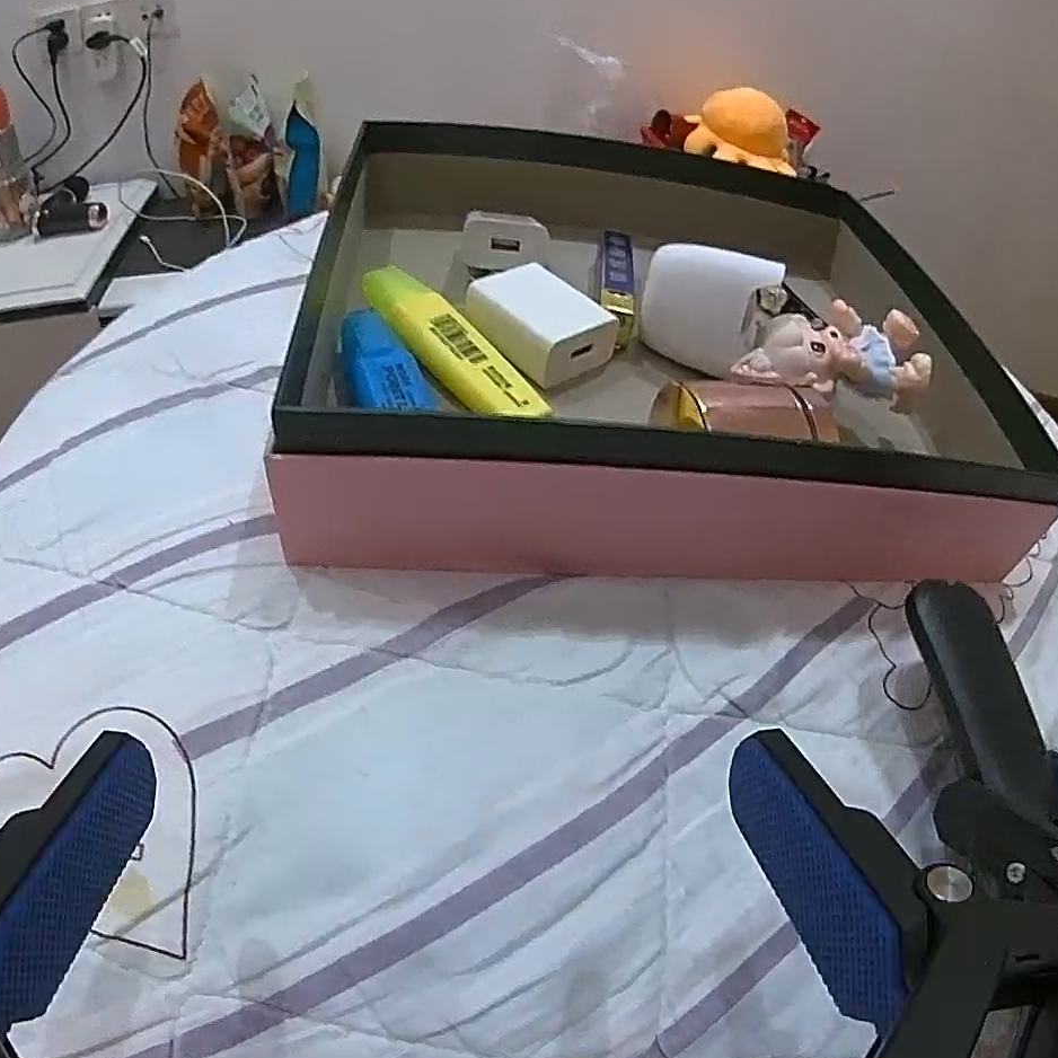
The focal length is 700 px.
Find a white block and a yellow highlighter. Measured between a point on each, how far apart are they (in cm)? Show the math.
White block: pixel (549, 331), depth: about 25.0 cm
Yellow highlighter: pixel (474, 371), depth: about 24.6 cm
Gap in the image plane: about 3.4 cm
Depth gap = 25.0 - 24.6 = 0.4 cm
Total distance = sqrt(gap in the image plane^2 + depth gap^2) = sqrt(3.4^2 + 0.4^2) = 3.4 cm
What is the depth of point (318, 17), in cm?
85.5
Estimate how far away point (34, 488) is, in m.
0.220
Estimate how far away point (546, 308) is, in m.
0.259
